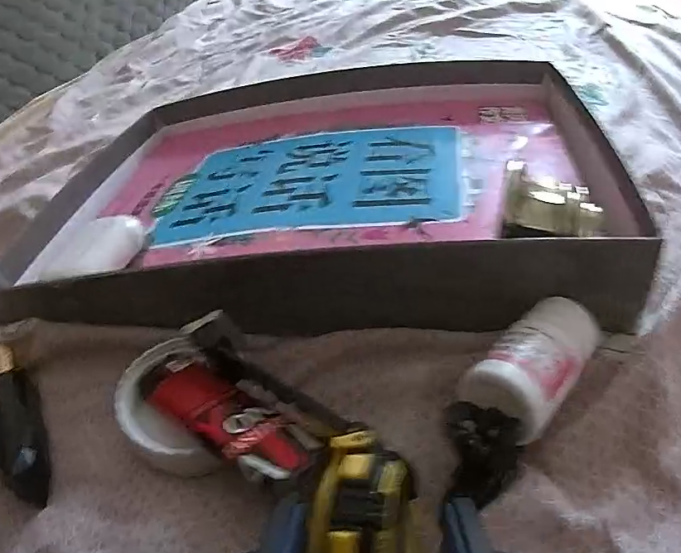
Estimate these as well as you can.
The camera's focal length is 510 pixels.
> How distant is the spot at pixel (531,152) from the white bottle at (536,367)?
Approximately 171 mm
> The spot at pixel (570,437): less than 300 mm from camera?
Yes
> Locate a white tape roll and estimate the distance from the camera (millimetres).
(150,416), 157 mm
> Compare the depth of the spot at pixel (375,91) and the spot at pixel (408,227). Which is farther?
The spot at pixel (375,91)
